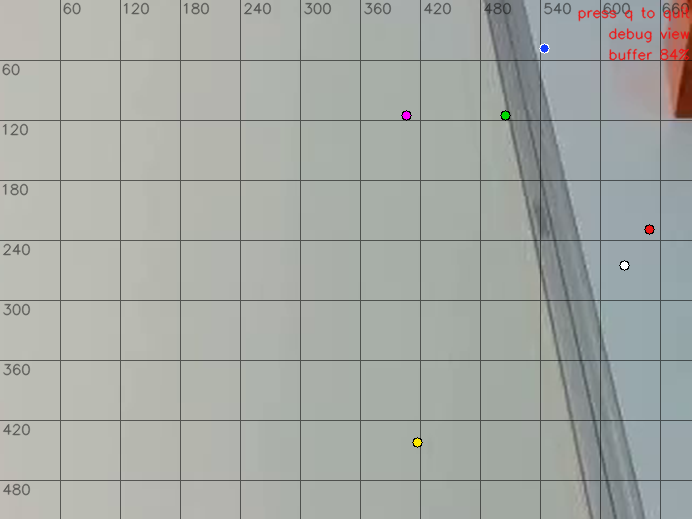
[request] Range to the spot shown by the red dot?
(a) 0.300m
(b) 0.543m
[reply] b
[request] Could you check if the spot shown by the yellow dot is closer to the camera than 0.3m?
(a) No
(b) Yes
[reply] a
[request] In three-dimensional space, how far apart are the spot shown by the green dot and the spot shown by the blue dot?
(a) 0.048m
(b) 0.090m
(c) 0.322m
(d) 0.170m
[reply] a
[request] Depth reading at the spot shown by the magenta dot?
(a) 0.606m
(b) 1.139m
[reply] a
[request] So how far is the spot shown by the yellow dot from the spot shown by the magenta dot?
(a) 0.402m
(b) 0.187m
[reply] b
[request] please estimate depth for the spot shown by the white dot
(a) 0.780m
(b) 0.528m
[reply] b
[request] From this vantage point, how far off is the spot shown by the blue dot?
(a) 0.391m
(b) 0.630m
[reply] b
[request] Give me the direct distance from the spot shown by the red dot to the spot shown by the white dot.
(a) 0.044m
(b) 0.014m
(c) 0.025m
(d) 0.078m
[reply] c
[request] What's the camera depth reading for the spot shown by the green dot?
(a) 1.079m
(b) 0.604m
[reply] b
